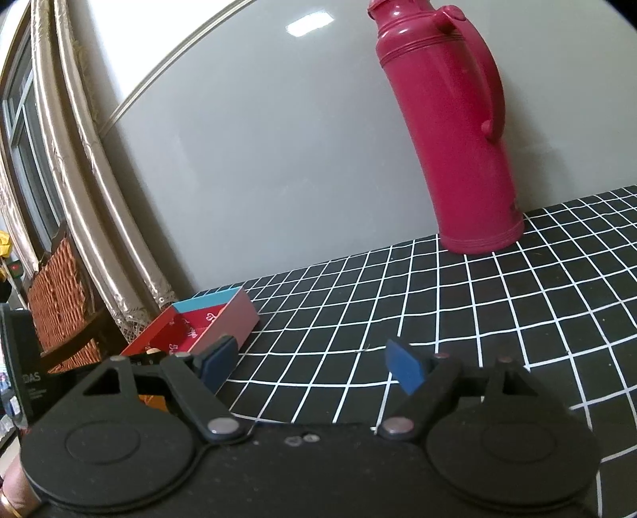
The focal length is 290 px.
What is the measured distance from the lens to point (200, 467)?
43 millimetres

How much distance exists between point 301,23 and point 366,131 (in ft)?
0.76

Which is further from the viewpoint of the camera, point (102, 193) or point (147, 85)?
point (102, 193)

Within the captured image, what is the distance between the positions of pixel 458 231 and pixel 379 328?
6.72 inches

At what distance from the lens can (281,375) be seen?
29.5cm

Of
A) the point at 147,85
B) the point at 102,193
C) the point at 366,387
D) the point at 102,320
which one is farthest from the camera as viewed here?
the point at 102,320

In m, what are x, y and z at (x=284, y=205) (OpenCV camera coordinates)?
(-0.053, -0.123, 0.554)

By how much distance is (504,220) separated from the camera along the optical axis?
0.31 metres

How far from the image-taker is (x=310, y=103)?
1.463 ft

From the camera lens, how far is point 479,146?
281 mm

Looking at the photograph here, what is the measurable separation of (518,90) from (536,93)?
33 mm

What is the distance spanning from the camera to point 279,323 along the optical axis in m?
0.40

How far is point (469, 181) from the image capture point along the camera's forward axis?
0.31m

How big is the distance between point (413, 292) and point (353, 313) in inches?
2.98

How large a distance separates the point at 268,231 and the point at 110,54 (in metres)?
0.74

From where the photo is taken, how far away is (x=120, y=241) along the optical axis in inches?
26.34

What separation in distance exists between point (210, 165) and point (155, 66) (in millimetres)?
300

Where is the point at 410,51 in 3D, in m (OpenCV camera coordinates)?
(0.114, -0.253, 0.259)

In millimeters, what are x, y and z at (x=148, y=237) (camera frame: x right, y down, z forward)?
(-457, -92, 733)

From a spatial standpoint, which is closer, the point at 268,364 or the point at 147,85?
the point at 268,364

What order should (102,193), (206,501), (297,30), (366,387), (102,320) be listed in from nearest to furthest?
1. (206,501)
2. (366,387)
3. (297,30)
4. (102,193)
5. (102,320)

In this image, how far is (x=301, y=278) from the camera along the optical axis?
0.51 metres

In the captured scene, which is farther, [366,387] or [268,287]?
[268,287]
